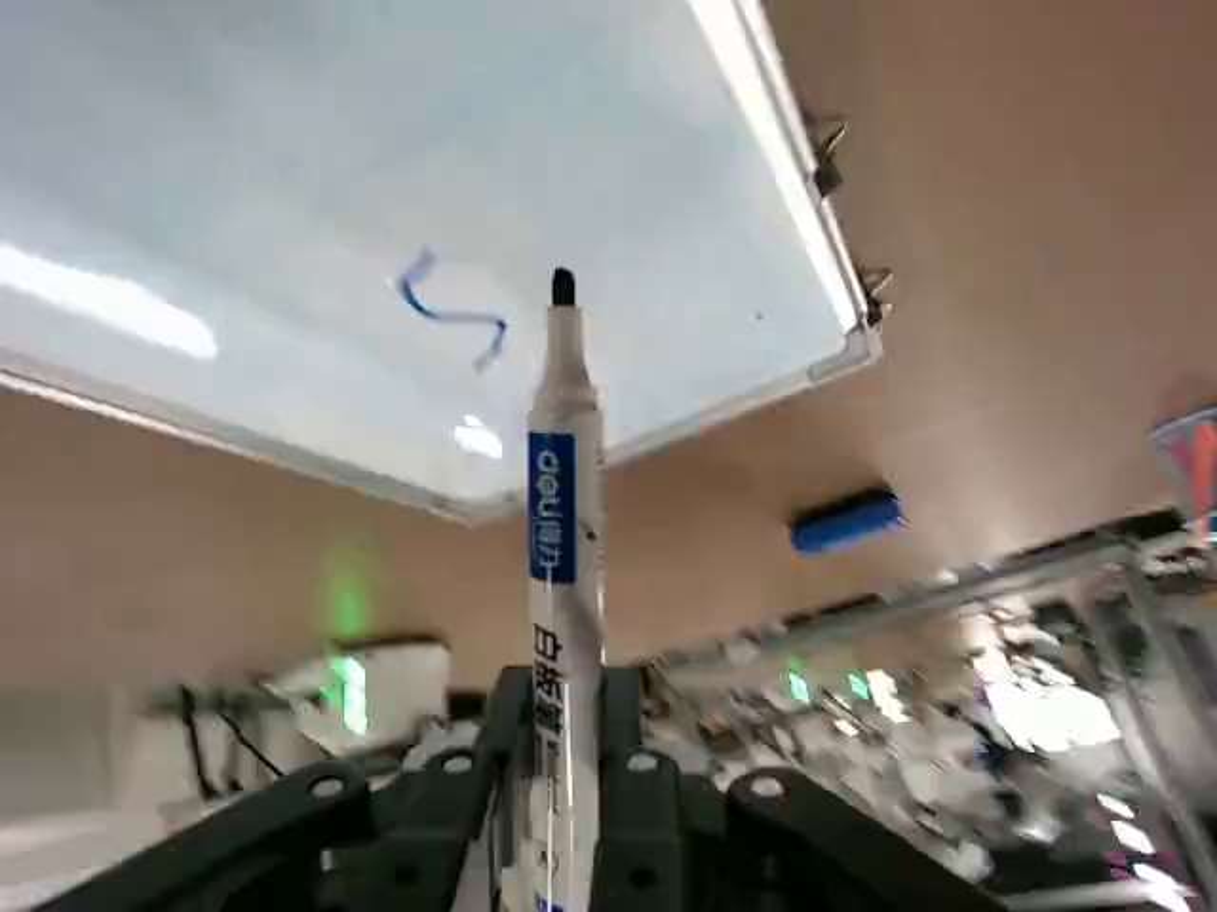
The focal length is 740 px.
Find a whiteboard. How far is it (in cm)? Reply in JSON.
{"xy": [231, 171], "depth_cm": 22.2}
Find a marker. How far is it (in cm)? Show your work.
Position in the image: (563, 418)
Opposite edges: (529, 589), (601, 589)
Apparent size = 601 - 529 = 72 px
True size ~ 1.3 cm
Depth = focal length * true size / apparent size = 740 * 1.3 / 72 = 13.4 cm
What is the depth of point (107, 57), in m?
0.18
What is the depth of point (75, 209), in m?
0.22
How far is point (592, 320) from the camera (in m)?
0.34
